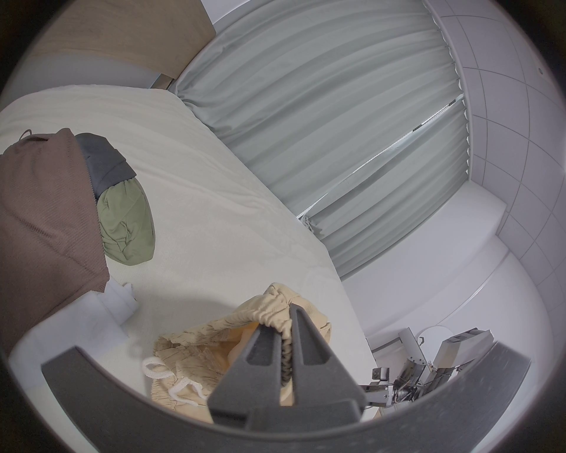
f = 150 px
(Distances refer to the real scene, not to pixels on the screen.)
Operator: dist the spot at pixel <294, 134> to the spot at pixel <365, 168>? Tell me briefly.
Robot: About 693 mm, straight-line.
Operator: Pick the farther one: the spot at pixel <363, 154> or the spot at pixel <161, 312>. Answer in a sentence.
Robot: It would be the spot at pixel <363, 154>.
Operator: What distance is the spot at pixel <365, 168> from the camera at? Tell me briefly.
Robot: Depth: 1194 mm.
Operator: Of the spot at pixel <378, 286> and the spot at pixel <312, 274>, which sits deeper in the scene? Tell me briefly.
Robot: Looks like the spot at pixel <378, 286>.
